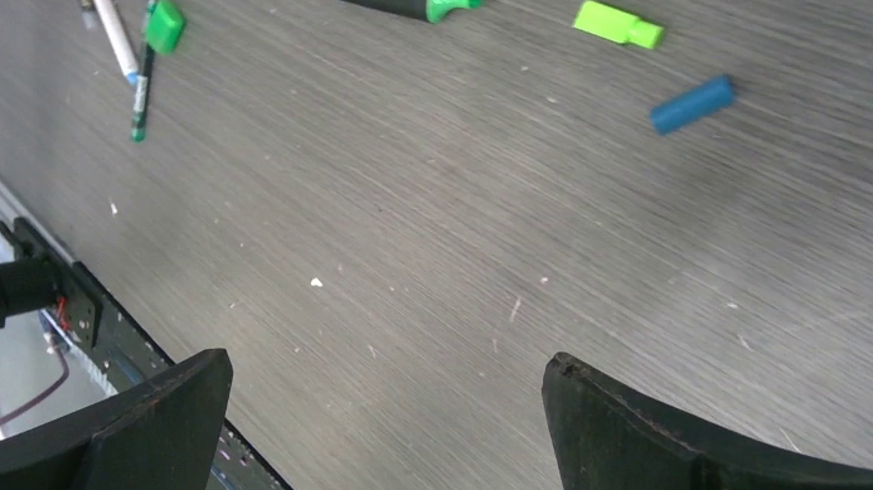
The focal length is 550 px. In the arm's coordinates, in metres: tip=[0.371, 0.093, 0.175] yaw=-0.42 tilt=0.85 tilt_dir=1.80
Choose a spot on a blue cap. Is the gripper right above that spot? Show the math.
Blue cap: pixel (692, 103)
Spot straight below the gripper: (568, 269)
Gap right in the image ≈ 0.051 m
Gap up in the image ≈ 0.077 m
Image right, in the arm's axes = (cos(yaw), sin(yaw)) = (cos(-0.42), sin(-0.42)) = (0.913, -0.408)
Image up, in the arm's axes = (-sin(yaw), cos(yaw)) = (0.408, 0.913)
Move = gap right · image right + gap up · image up = 0.051 · (0.913, -0.408) + 0.077 · (0.408, 0.913) = (0.078, 0.049) m
New position = tip + move = (0.371, 0.093) + (0.078, 0.049) = (0.449, 0.142) m
Length of the move = √(0.078² + 0.049²) = 0.092 m
Lined up (within 0.02 m)? 0.092 ≥ 0.02, so no
